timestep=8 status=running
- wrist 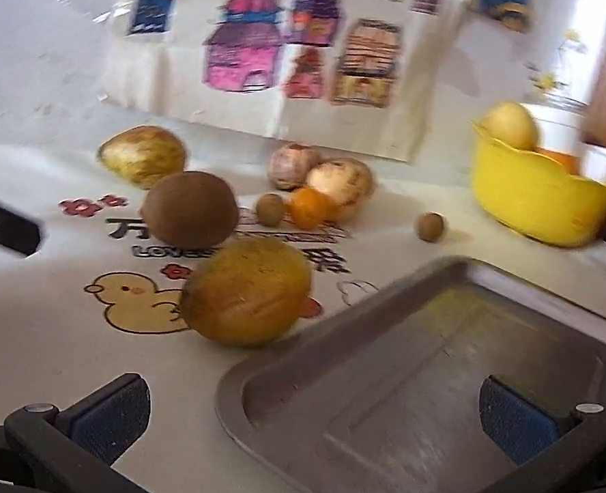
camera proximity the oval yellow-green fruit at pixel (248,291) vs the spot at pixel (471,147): the oval yellow-green fruit at pixel (248,291)
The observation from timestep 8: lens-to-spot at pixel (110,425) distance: 10.0cm
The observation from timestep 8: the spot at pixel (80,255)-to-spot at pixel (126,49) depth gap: 10.4cm
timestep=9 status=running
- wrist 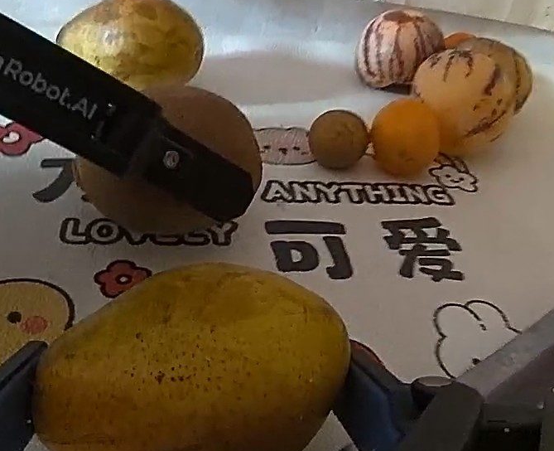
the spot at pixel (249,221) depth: 25.2cm
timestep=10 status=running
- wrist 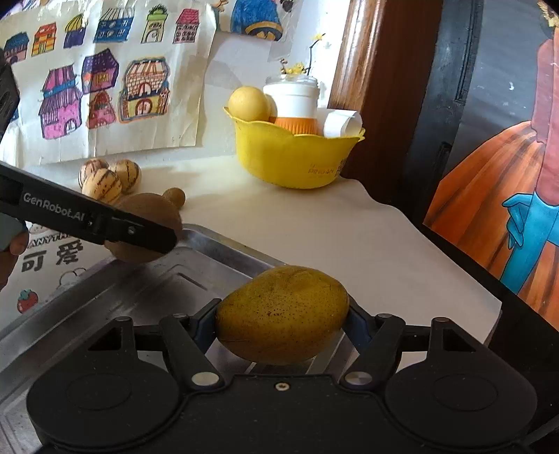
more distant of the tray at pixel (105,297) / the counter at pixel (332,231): the counter
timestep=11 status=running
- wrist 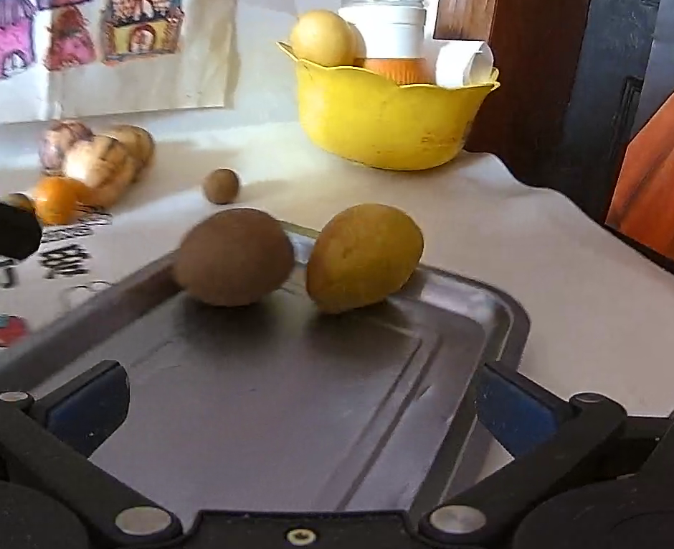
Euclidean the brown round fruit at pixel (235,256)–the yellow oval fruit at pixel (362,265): 6.5cm
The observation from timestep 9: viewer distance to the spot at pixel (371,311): 22.5cm
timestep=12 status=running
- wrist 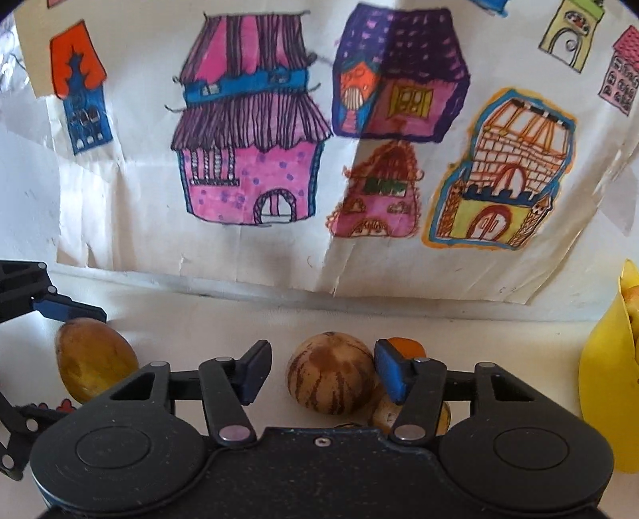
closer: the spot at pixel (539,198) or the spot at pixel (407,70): the spot at pixel (407,70)
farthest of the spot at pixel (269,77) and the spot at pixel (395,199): the spot at pixel (395,199)
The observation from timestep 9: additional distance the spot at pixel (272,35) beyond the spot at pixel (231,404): 28.1cm
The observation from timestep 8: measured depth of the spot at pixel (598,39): 56.7cm
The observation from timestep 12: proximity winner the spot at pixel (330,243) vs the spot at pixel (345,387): the spot at pixel (345,387)
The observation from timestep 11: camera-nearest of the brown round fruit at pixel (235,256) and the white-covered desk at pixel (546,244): the brown round fruit
